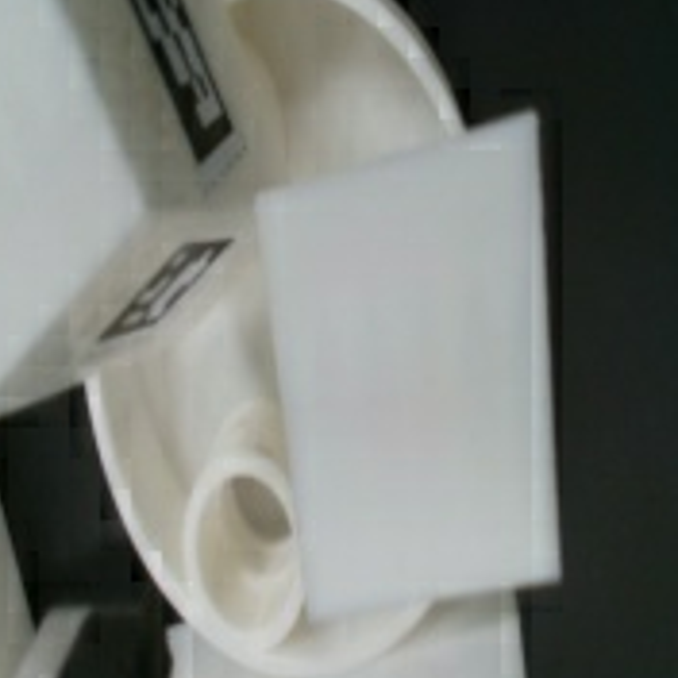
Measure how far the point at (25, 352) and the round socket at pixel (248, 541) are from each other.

Approximately 10.7 centimetres.

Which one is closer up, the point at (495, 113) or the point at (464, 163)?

The point at (464, 163), I think.

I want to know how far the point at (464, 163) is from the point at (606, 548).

It's about 13.6 centimetres.

